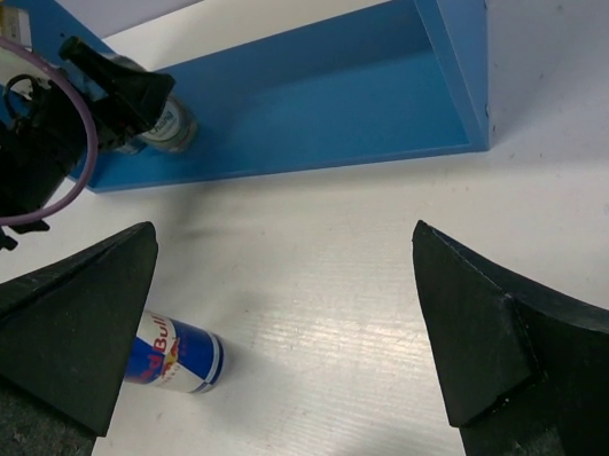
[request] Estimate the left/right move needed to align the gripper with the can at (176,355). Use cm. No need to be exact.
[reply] left by 9cm
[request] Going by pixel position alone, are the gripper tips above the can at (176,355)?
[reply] yes
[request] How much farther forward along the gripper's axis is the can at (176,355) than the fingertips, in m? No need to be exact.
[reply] approximately 0.03m
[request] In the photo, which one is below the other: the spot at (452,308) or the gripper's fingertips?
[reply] the spot at (452,308)
